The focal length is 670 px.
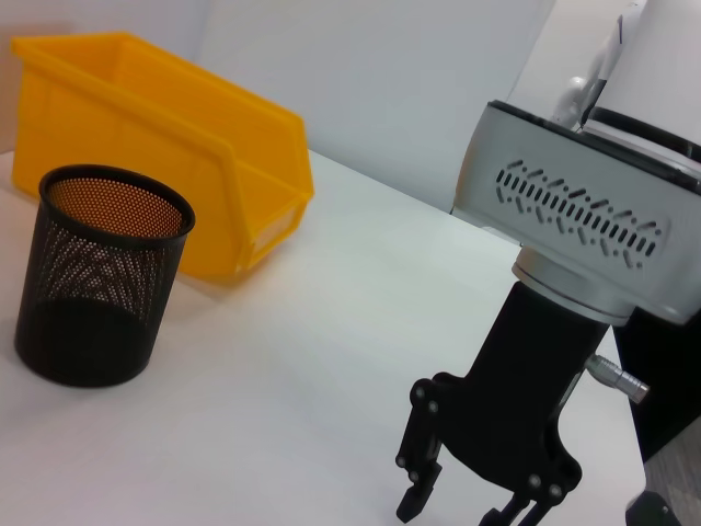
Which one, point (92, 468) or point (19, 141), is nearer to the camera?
point (92, 468)

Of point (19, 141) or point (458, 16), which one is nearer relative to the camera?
point (19, 141)

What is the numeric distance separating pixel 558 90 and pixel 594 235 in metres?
2.334

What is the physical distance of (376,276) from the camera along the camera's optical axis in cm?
64.4

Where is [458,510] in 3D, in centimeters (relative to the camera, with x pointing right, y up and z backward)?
(7.1, -15.0, -41.3)

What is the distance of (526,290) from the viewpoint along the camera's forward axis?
288mm

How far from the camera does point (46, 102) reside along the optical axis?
1.616 feet

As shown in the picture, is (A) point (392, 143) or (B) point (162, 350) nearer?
(B) point (162, 350)

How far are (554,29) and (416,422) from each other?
7.585 ft

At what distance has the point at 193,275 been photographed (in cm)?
52.0

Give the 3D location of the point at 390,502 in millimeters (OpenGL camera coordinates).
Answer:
(28, -140, -397)

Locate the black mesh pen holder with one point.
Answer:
(100,275)

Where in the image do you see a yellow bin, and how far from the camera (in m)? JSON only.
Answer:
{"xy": [165, 144], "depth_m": 0.473}

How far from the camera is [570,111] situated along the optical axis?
87.64 inches

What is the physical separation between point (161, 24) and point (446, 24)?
13.33 inches

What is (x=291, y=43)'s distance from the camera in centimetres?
86.8

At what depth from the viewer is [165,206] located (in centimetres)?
40.5

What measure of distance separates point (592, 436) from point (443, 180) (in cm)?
44.2

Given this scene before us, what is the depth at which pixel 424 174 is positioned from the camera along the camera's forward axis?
0.900m
